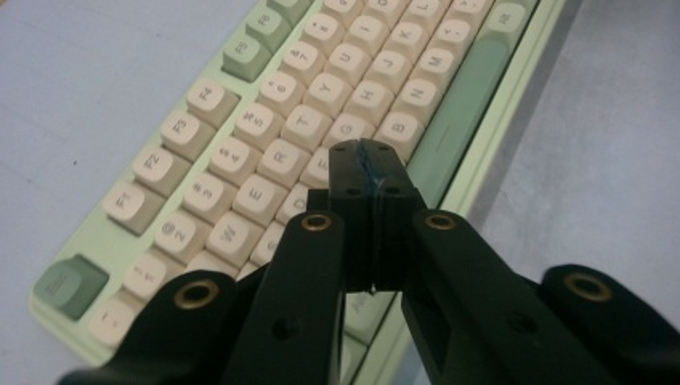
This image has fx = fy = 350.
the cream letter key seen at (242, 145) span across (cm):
1.7
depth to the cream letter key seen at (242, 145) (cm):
14.6
